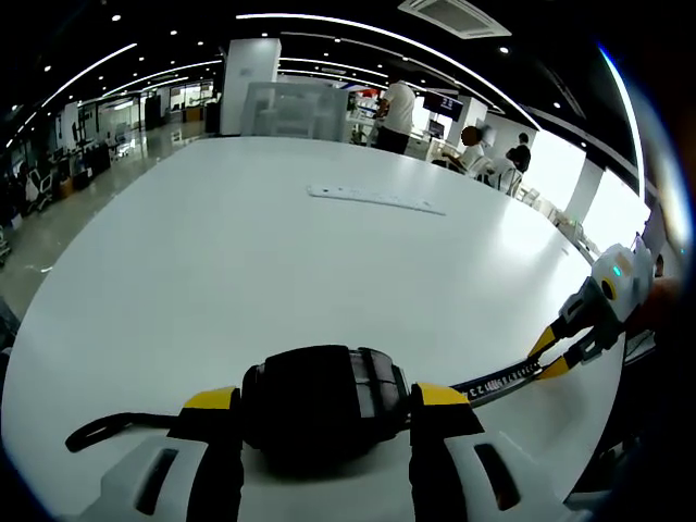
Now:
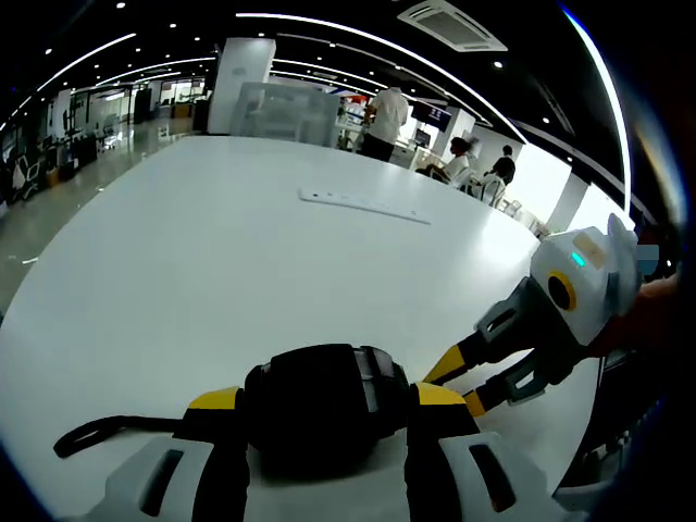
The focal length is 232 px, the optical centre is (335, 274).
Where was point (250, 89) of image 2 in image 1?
[257, 89]
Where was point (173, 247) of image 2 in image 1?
[184, 249]
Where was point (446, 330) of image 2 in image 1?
[461, 324]
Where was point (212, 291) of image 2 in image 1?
[221, 291]
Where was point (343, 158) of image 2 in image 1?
[355, 152]
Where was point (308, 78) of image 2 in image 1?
[317, 75]
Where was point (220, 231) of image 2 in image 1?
[230, 231]
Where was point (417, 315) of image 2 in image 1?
[430, 310]
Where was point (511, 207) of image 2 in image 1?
[529, 195]
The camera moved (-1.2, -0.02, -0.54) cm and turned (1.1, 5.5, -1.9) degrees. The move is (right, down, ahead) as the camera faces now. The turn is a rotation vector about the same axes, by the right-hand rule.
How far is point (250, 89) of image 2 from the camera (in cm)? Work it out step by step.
Same point in image 1: (257, 89)
Lens distortion: too large to triangulate
Depth ≈ 75.7 cm
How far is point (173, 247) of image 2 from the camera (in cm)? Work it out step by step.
Same point in image 1: (184, 249)
Lens distortion: too large to triangulate
Depth ≈ 21.5 cm
